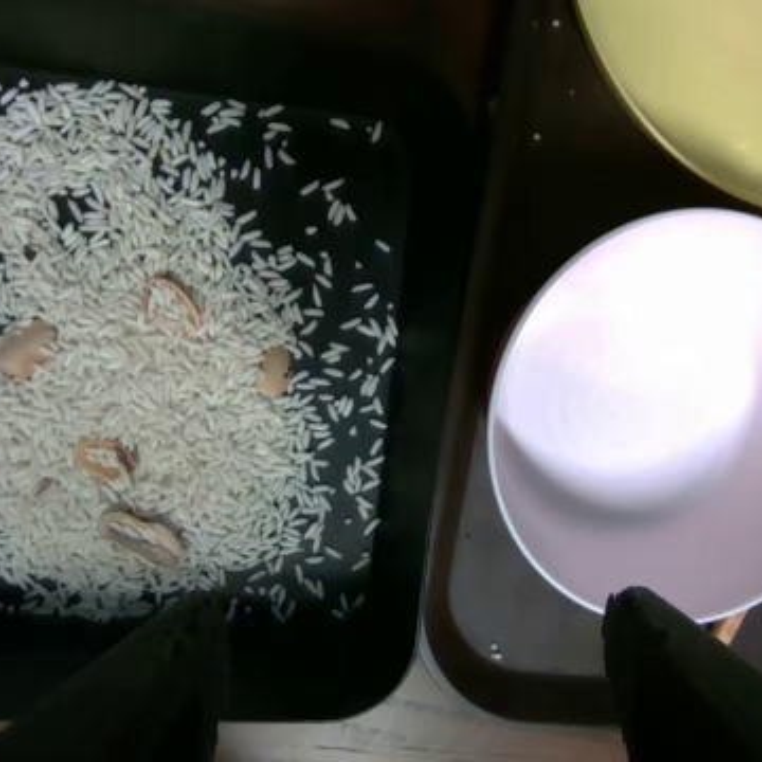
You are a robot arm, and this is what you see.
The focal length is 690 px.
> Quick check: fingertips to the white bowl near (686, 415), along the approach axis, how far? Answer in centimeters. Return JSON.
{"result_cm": 13.9}
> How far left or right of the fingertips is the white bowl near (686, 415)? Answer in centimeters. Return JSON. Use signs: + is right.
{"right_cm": 9.6}
